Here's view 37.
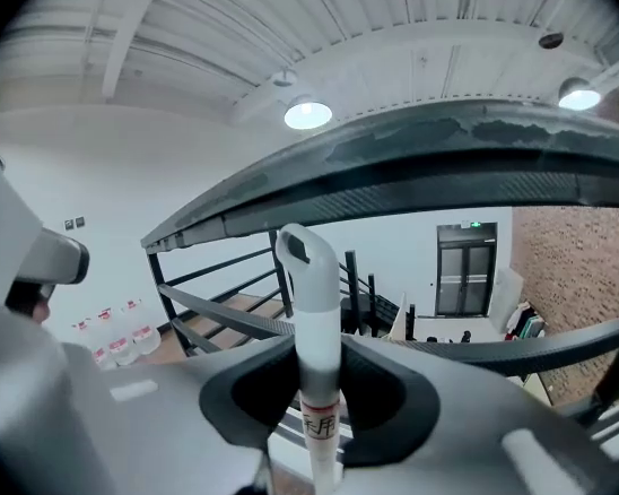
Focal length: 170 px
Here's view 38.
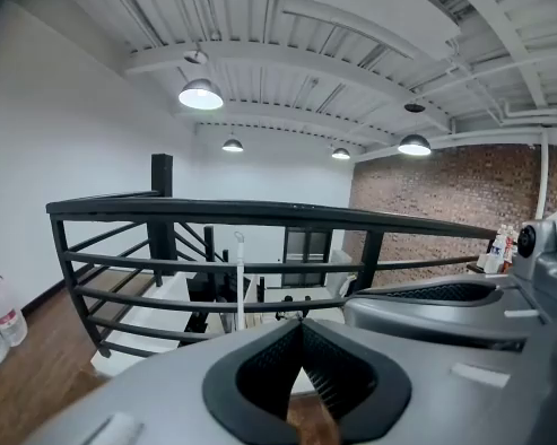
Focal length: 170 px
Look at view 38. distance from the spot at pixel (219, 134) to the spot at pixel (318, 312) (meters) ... 6.51
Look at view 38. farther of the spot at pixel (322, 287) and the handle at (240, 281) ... spot at pixel (322, 287)
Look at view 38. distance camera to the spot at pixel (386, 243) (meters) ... 4.14
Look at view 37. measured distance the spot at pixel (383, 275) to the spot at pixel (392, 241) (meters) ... 1.16
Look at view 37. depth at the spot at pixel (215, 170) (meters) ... 2.17
